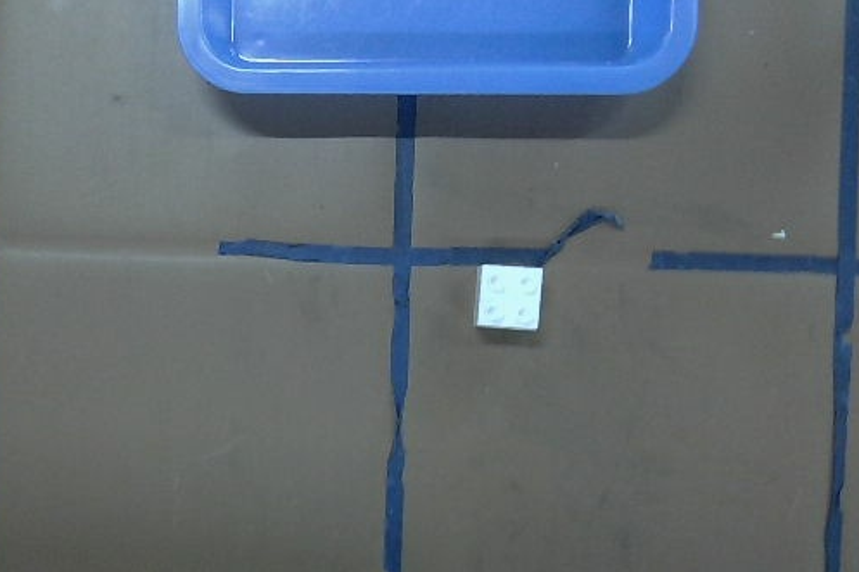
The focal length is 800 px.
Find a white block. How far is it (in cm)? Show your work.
Location: (509, 291)
Edge pixels: (477, 295), (540, 299)
Size in pixels = sqrt((540 - 477)^2 + (299 - 295)^2) = 63 px
True size: about 3.3 cm
Distance = focal length * true size / size in pixels = 800 * 3.3 / 63 = 41.9 cm
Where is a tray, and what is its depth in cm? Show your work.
Location: (279, 18)
Edge pixels: (178, 18), (695, 18)
Size in pixels = 695 - 178 = 517 px
True size: about 26.0 cm
Distance = focal length * true size / size in pixels = 800 * 26.0 / 517 = 40.2 cm
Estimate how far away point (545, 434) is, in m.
0.439
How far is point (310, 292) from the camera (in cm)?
44.2
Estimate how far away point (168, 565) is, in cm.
44.9
